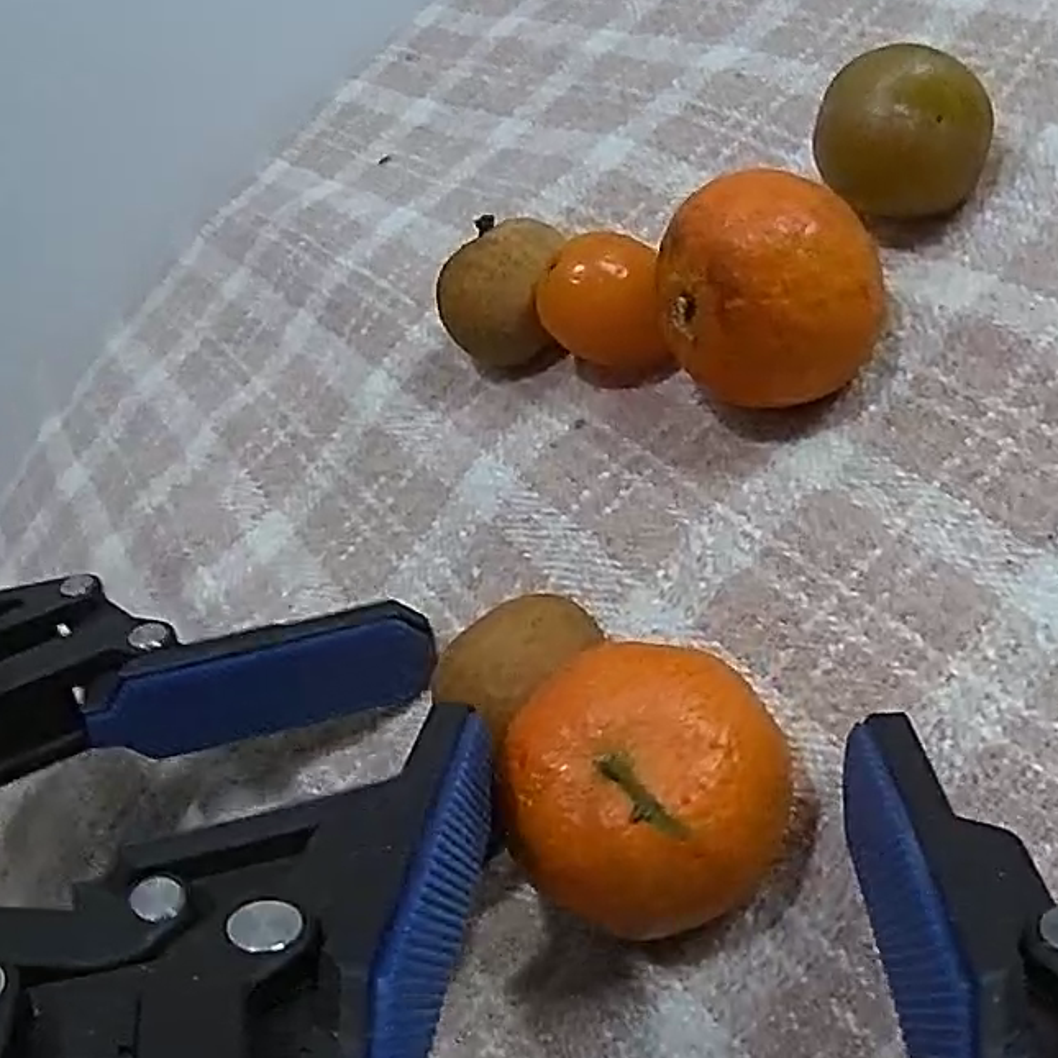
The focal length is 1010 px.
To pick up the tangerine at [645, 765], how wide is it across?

around 3.4 cm

